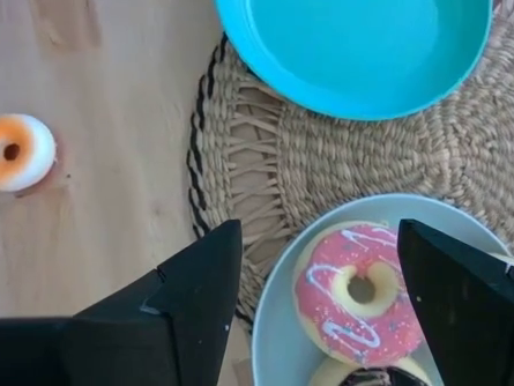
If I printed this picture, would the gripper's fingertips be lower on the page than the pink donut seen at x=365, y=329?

No.

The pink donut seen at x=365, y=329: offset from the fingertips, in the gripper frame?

It's 0.029 m to the right, 0.092 m down and 0.063 m forward in the gripper's frame.

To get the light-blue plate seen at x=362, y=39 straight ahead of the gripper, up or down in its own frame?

Go up.

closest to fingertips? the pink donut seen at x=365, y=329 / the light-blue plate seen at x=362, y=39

The pink donut is closer.

